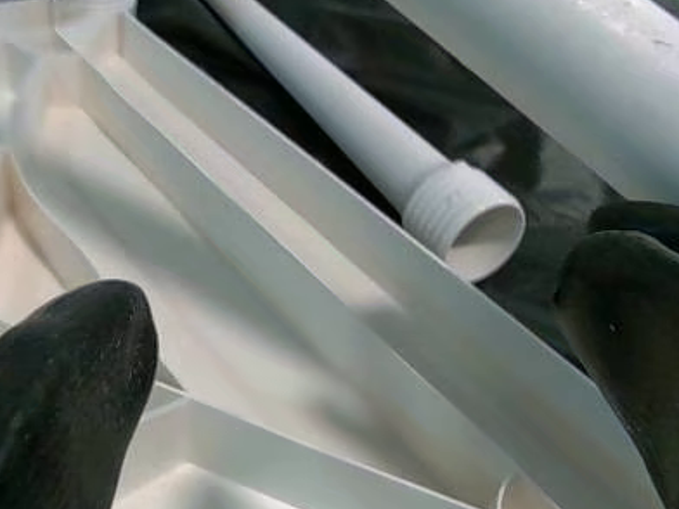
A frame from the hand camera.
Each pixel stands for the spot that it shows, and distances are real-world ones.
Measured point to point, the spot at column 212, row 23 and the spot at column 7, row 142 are 18.9 cm apart.
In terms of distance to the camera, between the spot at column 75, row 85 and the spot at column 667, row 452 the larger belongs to the spot at column 75, row 85.
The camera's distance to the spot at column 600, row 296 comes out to 9.6 cm.
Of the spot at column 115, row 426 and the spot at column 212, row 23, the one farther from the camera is the spot at column 212, row 23.
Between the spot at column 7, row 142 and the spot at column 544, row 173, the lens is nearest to the spot at column 7, row 142.
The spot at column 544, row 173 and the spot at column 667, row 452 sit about 33.2 cm from each other.
